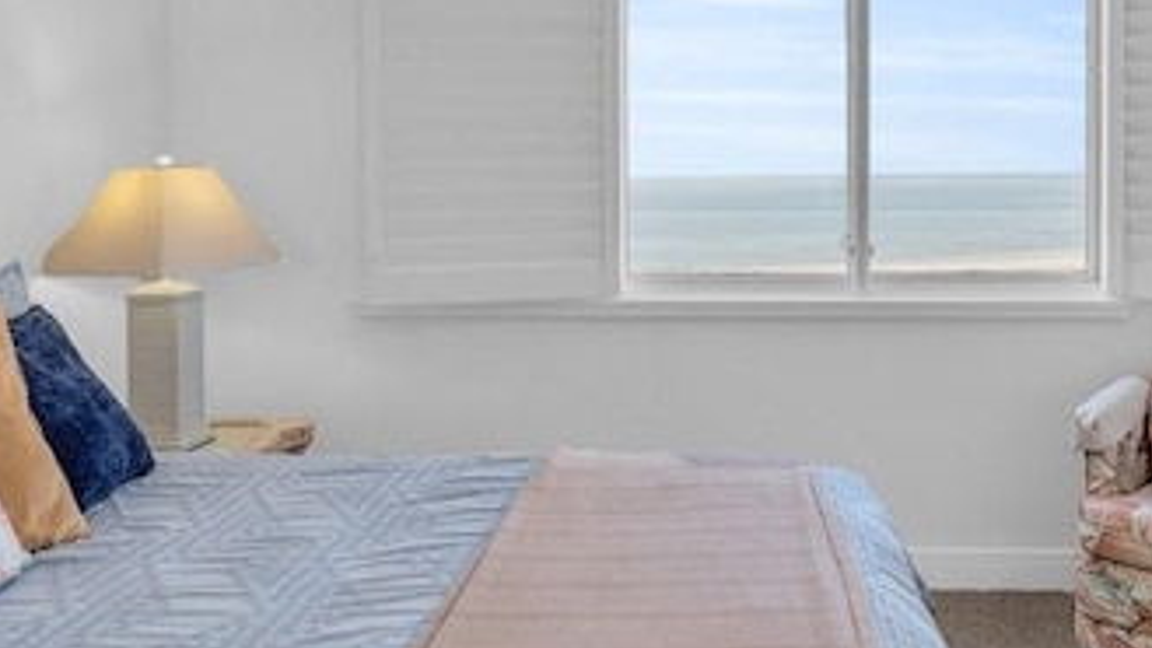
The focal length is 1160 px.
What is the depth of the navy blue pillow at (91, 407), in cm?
220.1
